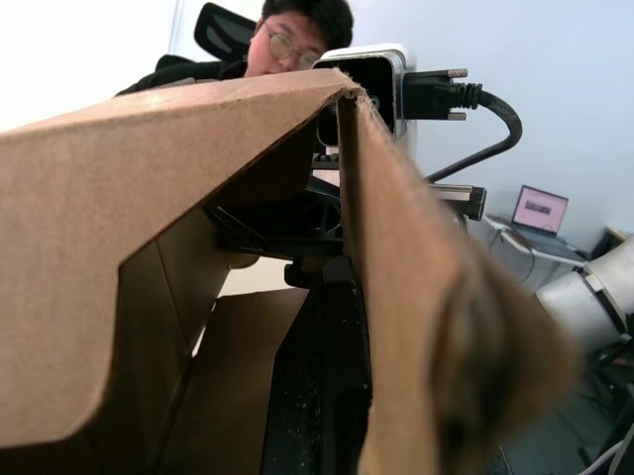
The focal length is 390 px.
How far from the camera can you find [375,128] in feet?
0.210

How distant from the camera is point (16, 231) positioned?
0.214 ft

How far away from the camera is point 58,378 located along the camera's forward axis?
2.60 inches

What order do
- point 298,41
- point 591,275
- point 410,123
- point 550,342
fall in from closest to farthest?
point 550,342 < point 410,123 < point 591,275 < point 298,41

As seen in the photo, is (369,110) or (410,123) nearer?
(369,110)

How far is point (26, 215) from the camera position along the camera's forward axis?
0.064m

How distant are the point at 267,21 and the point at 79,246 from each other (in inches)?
36.13

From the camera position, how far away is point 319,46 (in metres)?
0.843

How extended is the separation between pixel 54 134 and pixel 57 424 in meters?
0.048

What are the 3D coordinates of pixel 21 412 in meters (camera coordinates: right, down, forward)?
(-0.050, 0.030, 0.065)

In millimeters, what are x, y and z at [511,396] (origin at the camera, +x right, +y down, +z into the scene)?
(24, 19, 47)

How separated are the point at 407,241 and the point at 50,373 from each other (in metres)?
0.064

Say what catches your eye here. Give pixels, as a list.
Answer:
- brown panel [150, 229]

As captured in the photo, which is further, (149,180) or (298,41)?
(298,41)

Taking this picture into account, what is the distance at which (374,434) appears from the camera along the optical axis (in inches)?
2.38

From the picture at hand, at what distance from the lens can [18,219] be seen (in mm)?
65

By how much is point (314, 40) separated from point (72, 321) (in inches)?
35.06

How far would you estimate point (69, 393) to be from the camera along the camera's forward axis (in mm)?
66
